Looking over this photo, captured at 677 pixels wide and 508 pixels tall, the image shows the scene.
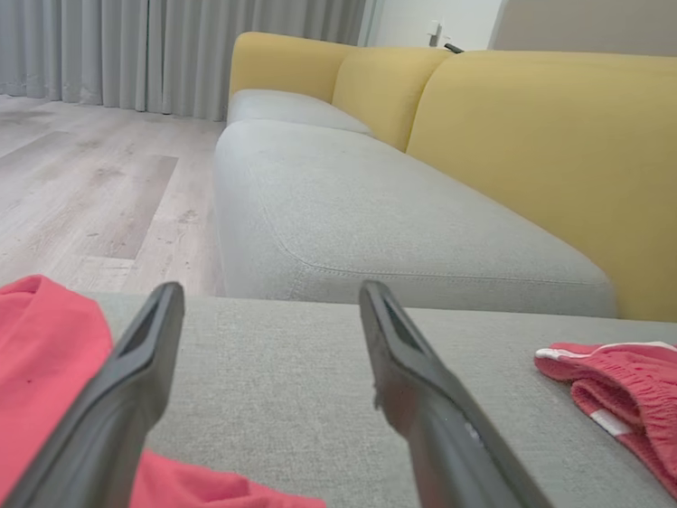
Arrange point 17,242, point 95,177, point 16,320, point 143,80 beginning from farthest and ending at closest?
point 143,80 > point 95,177 > point 17,242 > point 16,320

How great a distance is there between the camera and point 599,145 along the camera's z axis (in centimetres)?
86.8

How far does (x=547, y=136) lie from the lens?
99.8 cm

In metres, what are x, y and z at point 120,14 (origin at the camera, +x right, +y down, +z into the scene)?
(-1.548, -1.723, 2.953)

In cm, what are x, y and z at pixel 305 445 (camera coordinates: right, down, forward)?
(-1.8, 10.3, 23.4)

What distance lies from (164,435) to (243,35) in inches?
111.33

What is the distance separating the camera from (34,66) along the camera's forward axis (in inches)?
114.94

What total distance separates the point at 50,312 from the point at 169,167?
1961 mm

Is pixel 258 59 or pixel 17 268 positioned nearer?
pixel 17 268

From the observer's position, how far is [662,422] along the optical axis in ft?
0.877

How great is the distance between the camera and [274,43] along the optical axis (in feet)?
8.464

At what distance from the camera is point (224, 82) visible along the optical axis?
333.0cm

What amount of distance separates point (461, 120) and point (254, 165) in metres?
0.682

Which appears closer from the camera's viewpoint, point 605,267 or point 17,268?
point 605,267

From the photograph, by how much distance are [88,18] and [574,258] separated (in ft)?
11.347

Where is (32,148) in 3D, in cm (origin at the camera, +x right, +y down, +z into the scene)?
(-142.0, -49.6, 185.6)

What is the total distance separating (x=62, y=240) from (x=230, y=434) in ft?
3.831

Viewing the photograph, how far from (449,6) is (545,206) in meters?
1.549

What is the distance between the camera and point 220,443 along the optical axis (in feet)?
0.729

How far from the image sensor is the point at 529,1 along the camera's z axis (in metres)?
1.612

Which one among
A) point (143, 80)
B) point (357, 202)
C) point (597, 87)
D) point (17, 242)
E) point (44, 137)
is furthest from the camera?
point (143, 80)

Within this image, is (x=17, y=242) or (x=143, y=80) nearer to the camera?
(x=17, y=242)

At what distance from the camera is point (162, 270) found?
1.110m
